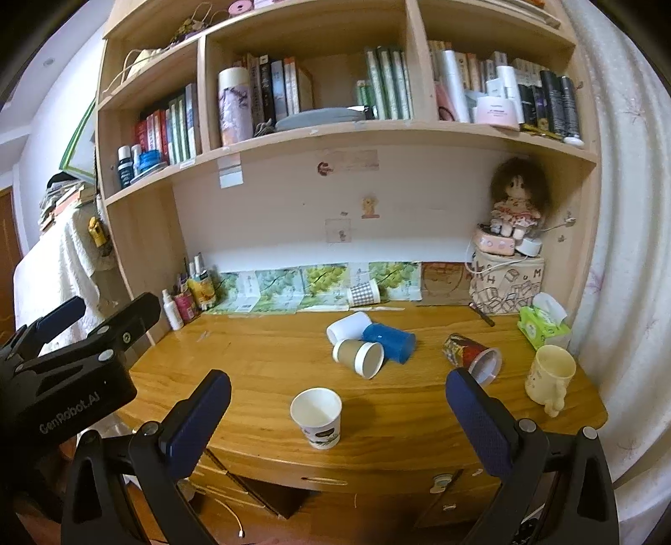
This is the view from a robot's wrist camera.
Which of these is closer to the viewer: the blue cup at (390, 341) or point (232, 312)? the blue cup at (390, 341)
Depth estimate for the white cup at (347, 326), please. 57.0 centimetres
What depth would a depth sensor at the camera report for the red patterned cup at (472, 352)? 41.4 centimetres
Depth of the brown paper cup at (359, 355) from the viewer? 46.9 centimetres
Compute the norm of the vector from the checked cup at (364, 292) to the brown paper cup at (359, 355). 27.0 centimetres
Okay, how far behind point (458, 348) does point (157, 190) sit? 16.8 centimetres
Is it the case that the checked cup at (364, 292) lies farther from the camera than the cream mug at (550, 374)? True or false? true
